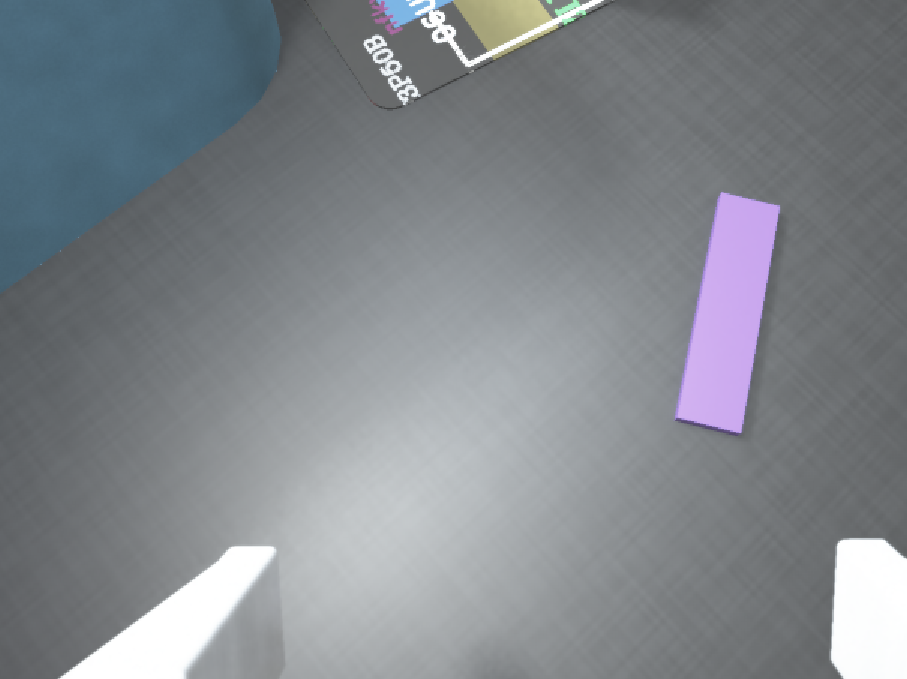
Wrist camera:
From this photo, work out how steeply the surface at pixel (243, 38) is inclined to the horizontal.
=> 90 degrees
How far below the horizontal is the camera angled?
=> 71 degrees
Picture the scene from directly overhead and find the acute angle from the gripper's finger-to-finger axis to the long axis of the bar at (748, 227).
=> 76 degrees
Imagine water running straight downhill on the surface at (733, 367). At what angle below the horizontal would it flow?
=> 0 degrees
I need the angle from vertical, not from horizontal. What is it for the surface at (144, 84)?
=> 0 degrees
